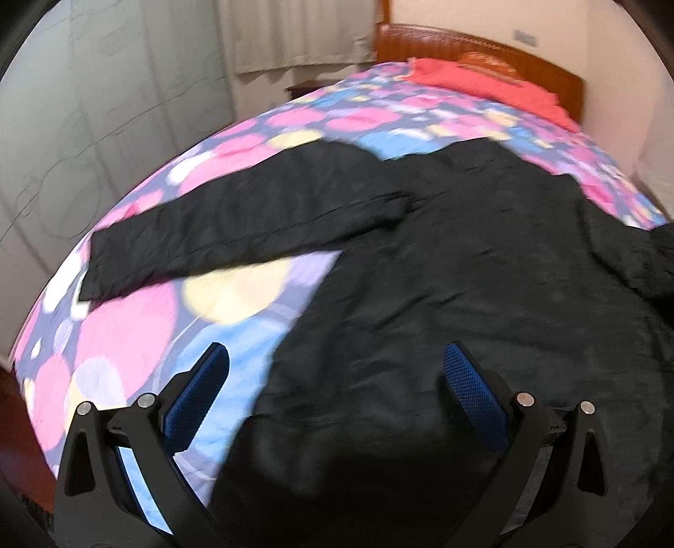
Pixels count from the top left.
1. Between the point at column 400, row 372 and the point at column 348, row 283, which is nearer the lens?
The point at column 400, row 372.
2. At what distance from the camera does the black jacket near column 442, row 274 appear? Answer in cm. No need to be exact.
Approx. 18 cm.
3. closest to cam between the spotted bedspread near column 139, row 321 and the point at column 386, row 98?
The spotted bedspread near column 139, row 321.
